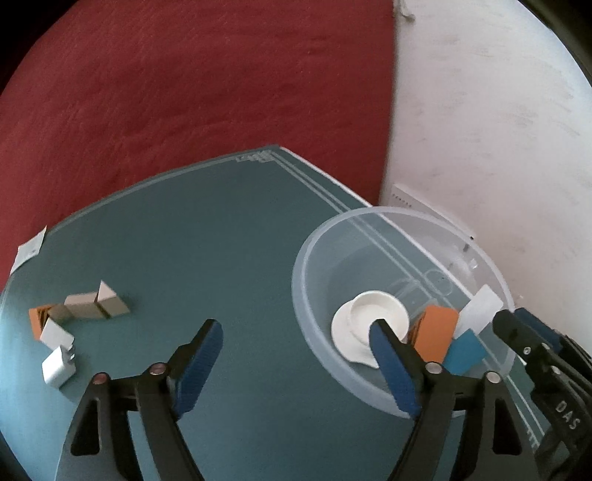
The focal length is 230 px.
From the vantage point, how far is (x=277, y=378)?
15.2cm

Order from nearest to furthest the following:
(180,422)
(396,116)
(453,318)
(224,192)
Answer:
(180,422) < (453,318) < (224,192) < (396,116)

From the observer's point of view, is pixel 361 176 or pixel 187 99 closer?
pixel 187 99

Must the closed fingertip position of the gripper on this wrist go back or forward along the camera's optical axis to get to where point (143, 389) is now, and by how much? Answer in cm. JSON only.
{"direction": "back", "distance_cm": 7.8}

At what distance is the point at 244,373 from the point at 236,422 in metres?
0.040

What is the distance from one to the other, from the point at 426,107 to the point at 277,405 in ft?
2.907

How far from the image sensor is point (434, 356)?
0.141 meters

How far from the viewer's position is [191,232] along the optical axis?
10.74 inches

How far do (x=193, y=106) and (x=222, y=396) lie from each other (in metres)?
0.552

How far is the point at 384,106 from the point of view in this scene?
0.651 m

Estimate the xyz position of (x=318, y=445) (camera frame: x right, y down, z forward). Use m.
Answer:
(0.014, 0.125, 0.115)

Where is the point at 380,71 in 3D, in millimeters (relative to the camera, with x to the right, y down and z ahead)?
(281, -638, 542)

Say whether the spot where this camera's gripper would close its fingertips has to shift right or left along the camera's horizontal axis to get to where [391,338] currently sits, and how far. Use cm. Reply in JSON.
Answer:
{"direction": "right", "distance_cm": 4.1}

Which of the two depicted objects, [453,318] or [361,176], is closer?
[453,318]

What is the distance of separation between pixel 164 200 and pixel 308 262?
0.299 metres

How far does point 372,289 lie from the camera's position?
0.211 metres

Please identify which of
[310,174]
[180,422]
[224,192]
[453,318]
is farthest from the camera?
[310,174]

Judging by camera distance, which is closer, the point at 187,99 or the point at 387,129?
the point at 187,99

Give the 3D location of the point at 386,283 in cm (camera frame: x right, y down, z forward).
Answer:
(8.8, 2.5, 21.5)

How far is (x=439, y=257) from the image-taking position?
23.9cm

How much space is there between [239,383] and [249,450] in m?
0.053

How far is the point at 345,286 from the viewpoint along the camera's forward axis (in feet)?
0.695

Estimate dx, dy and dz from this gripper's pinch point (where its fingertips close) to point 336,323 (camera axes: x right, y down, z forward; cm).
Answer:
(3.2, 1.8, 4.7)

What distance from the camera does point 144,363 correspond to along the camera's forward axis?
0.490 ft

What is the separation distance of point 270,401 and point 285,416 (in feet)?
0.051

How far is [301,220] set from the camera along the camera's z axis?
0.953 feet

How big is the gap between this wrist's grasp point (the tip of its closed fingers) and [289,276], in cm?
9.6
